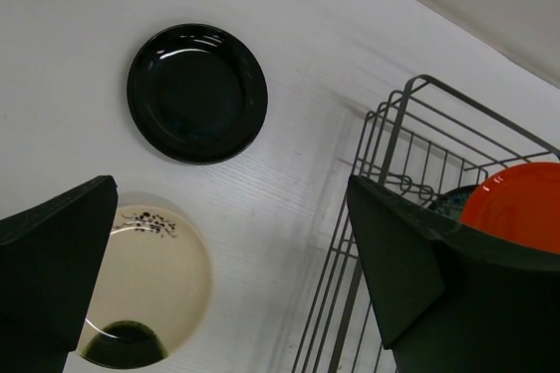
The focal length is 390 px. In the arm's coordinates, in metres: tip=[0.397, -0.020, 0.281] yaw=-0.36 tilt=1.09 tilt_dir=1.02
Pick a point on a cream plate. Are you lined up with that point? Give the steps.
Cream plate: pixel (153, 287)
Where the gripper would land if it went straight down: (147, 197)
Error right in the image ≈ 0.009 m
Error up in the image ≈ -0.089 m
Image right, in the arm's axes = (cos(yaw), sin(yaw)) = (cos(-0.36), sin(-0.36)) = (0.936, -0.352)
Image up, in the arm's axes = (-sin(yaw), cos(yaw)) = (0.352, 0.936)
Move = error right * image right + error up * image up = 0.009 * (0.936, -0.352) + (-0.089) * (0.352, 0.936) = (-0.023, -0.086) m
Goal = tip + move = (0.397, -0.020) + (-0.023, -0.086) = (0.374, -0.106) m
Length of the move = sqrt((-0.023)^2 + (-0.086)^2) = 0.089 m
Lined up (within 0.02 m)? 0.089 >= 0.02, so no
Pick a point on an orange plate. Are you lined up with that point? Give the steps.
Orange plate: pixel (514, 205)
Where the gripper would land if it went straight down: (147, 197)
Error right in the image ≈ 0.355 m
Error up in the image ≈ -0.011 m
Image right, in the arm's axes = (cos(yaw), sin(yaw)) = (cos(-0.36), sin(-0.36)) = (0.936, -0.352)
Image up, in the arm's axes = (-sin(yaw), cos(yaw)) = (0.352, 0.936)
Move = error right * image right + error up * image up = 0.355 * (0.936, -0.352) + (-0.011) * (0.352, 0.936) = (0.328, -0.135) m
Goal = tip + move = (0.397, -0.020) + (0.328, -0.135) = (0.725, -0.155) m
Length of the move = sqrt(0.328^2 + (-0.135)^2) = 0.355 m
Lined up (within 0.02 m)? 0.355 >= 0.02, so no
